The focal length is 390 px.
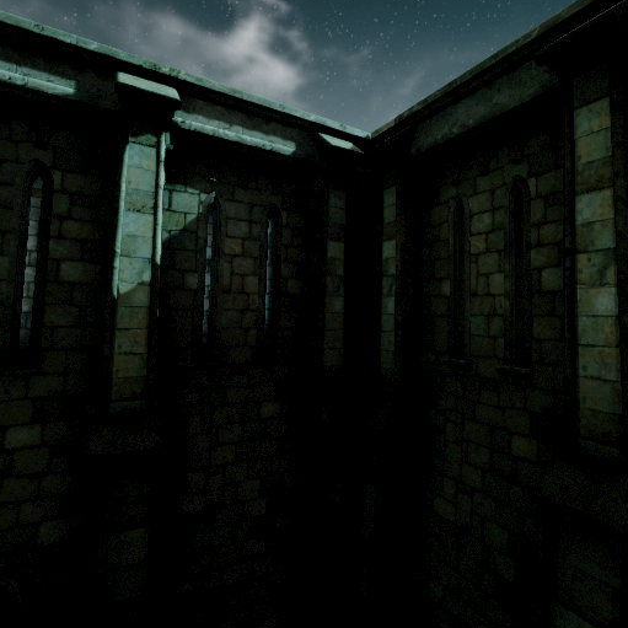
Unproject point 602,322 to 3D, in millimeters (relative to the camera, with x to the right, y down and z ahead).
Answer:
(2821, 81, 3623)

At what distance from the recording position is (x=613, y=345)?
354 centimetres

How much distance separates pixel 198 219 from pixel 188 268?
0.79 meters

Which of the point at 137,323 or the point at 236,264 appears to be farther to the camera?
the point at 236,264

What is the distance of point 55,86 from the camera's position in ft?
16.8

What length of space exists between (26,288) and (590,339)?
356 inches

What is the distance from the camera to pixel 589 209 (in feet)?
12.2

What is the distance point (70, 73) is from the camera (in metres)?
5.22

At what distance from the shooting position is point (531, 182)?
15.5ft

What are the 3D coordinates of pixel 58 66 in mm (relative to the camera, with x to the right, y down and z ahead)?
(-3272, -3205, 5152)

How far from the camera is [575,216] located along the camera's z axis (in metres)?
3.83

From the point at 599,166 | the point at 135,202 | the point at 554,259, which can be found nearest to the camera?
the point at 599,166

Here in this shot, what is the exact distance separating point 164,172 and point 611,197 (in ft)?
17.8

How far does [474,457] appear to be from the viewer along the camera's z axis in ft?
17.9

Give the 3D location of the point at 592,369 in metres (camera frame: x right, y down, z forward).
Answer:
(2.76, 0.54, 3.71)

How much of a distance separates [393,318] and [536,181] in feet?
9.48

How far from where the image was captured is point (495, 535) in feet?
16.7

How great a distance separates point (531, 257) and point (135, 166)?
17.5ft

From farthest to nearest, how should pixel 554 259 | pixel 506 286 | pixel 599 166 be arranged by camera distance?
pixel 506 286 > pixel 554 259 > pixel 599 166

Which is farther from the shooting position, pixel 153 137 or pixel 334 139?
pixel 334 139

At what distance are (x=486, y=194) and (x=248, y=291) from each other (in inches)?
156

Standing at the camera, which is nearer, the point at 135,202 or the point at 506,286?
the point at 506,286

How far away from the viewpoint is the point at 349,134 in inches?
279
